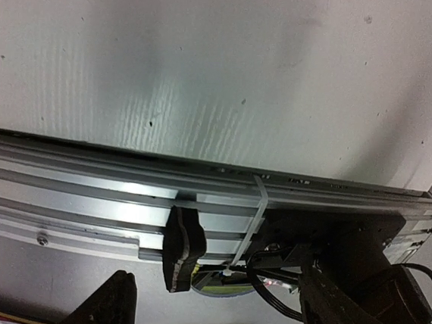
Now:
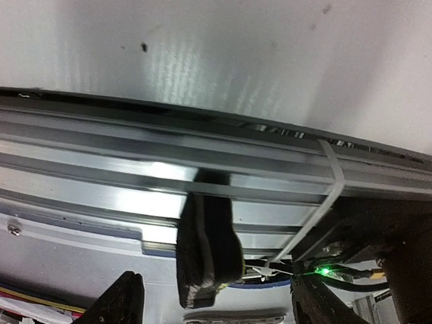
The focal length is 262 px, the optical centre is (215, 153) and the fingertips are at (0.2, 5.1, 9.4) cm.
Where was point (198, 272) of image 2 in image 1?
[180, 246]
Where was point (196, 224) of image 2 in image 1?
[178, 220]
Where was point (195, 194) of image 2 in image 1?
[176, 206]
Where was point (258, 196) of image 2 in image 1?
[214, 208]
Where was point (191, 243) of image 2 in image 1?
[175, 233]
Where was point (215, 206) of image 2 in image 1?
[188, 213]
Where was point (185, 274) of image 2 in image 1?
[173, 252]
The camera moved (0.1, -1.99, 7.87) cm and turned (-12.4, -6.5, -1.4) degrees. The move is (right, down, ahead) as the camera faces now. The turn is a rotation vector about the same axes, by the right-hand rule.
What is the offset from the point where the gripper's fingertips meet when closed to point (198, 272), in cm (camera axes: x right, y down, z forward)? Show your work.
Match in image 1: (180, 246)
Lens distortion: large, but it mostly cancels out here
Corrected for the turn = (180, 246) rotated by (12.4, 6.5, 1.4) degrees = (210, 185)
Shift in y = 185 - 272 = -87 px
Pixels from centre = 185 - 153 = 32 px
Depth = (focal length * move down - pixels from centre * move ahead) / shift = (262 * (-1.99) - 32 * 7.87) / (-87) = (-521.38 - 251.84) / (-87) = -773.22 / (-87) = 8.9 cm
Right of the camera ≈ -0.6 cm
Down from the camera ≈ 4.4 cm
Offset = (right, down, depth) - fingertips = (-0.6, 4.4, 8.9) - (0.2, 5.1, 9.4) = (-0.8, -0.7, -0.5) cm
Is that point where the fingertips would close? yes
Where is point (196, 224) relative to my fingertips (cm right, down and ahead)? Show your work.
Match in image 1: (178, 220)
Lens distortion: small
Corrected for the turn = (178, 220) rotated by (12.4, 6.5, 1.4) degrees = (208, 161)
Shift in y = 161 - 224 = -63 px
Pixels from centre = 161 - 153 = 8 px
Depth = (focal length * move down - pixels from centre * move ahead) / shift = (262 * (-1.99) - 8 * 7.87) / (-63) = (-521.38 - 62.96) / (-63) = -584.34 / (-63) = 9.3 cm
Right of the camera = (x - centre x) * depth / focal length = (196 - 215) * 9.3 / 262 = -0.7 cm
Down from the camera = (y - centre y) * depth / focal length = (224 - 153) * 9.3 / 262 = 2.5 cm
Offset = (right, down, depth) - fingertips = (-0.7, 2.5, 9.3) - (0.2, 5.1, 9.4) = (-0.9, -2.6, -0.1) cm
Is that point where the fingertips would close? no
